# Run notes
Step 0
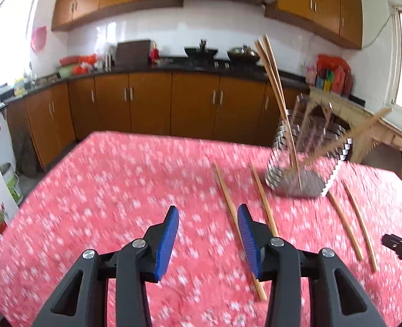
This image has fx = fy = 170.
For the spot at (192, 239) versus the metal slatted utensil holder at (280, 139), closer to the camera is the spot at (192, 239).
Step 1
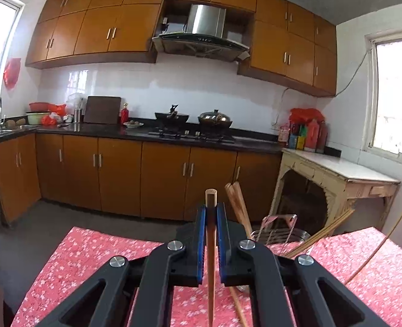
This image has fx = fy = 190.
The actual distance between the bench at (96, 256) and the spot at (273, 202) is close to 150.8 centimetres.
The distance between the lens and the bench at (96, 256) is 36.6 centimetres.
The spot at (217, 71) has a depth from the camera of 182.8 centimetres.
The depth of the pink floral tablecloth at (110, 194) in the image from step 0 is 25.8 centimetres.
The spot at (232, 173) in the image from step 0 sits 33.5 centimetres from the camera.
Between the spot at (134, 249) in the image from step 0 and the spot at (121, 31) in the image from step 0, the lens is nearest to the spot at (134, 249) in the image from step 0.
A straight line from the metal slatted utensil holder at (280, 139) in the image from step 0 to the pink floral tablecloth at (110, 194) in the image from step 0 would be 29.8 centimetres long.
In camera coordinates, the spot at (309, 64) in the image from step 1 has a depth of 152.7 centimetres.
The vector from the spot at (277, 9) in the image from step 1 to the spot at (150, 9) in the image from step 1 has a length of 127.7 centimetres.
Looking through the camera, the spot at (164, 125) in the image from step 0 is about 149.0 centimetres away.
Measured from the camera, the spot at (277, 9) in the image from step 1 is 133.4 centimetres away.
